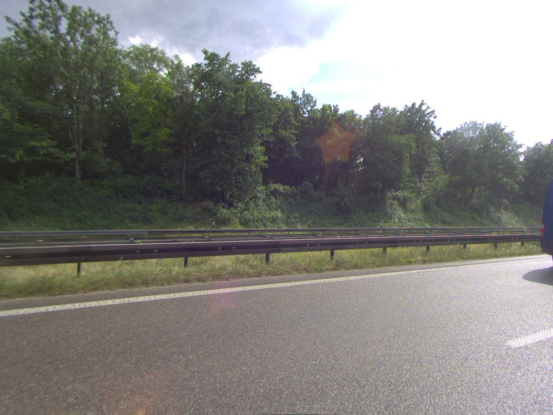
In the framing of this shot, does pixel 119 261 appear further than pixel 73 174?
No

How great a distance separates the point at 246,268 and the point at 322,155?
147ft

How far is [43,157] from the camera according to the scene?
3390 centimetres

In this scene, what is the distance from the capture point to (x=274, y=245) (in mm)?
8378

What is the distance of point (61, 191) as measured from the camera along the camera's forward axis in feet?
98.5

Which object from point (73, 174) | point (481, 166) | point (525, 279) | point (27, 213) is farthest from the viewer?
point (481, 166)

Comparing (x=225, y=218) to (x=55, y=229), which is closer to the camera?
(x=55, y=229)

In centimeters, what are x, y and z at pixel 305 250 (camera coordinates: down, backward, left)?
(126, -1023, -87)

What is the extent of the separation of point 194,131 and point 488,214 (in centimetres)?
4849

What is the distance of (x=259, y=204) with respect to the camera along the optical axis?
36948mm

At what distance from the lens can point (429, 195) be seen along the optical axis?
49480 mm

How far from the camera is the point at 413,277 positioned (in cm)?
737

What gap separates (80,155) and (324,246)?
3058 centimetres

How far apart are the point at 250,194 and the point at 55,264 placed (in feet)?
98.9

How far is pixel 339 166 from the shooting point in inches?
1753

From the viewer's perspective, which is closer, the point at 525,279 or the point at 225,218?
the point at 525,279

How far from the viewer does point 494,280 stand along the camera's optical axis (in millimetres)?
7209

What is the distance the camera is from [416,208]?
4750 cm

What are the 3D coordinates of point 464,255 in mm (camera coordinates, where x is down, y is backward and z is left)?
(1527, -10913, -6220)

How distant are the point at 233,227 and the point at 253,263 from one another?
2156 cm

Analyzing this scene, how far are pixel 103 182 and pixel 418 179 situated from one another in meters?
50.7

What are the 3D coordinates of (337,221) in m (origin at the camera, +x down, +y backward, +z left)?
(1.60, -39.40, -7.17)

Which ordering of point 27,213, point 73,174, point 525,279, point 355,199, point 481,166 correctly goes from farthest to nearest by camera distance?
point 481,166 > point 355,199 > point 73,174 > point 27,213 > point 525,279
